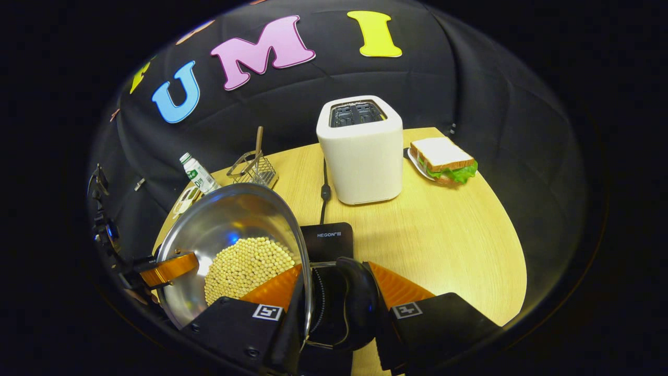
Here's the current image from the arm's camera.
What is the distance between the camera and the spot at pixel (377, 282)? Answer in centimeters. 9.9 cm
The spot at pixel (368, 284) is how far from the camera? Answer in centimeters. 9.6 cm
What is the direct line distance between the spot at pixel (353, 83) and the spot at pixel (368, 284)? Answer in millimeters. 649 mm
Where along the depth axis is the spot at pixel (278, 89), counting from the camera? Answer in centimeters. 48.1 cm
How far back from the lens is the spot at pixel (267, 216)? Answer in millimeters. 187 mm
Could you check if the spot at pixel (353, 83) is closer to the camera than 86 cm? yes
